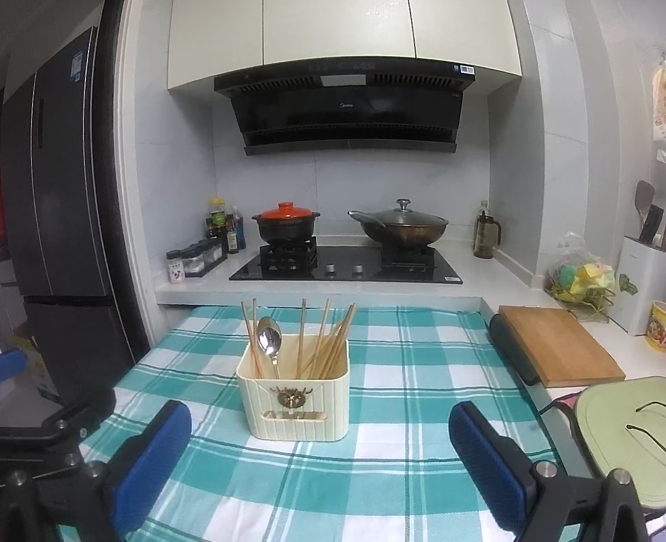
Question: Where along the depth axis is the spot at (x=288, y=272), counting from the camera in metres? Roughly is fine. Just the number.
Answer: 1.03

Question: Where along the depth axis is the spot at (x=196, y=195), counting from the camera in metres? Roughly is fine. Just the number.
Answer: 1.18

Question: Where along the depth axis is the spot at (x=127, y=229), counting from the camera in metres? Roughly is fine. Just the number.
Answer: 0.79

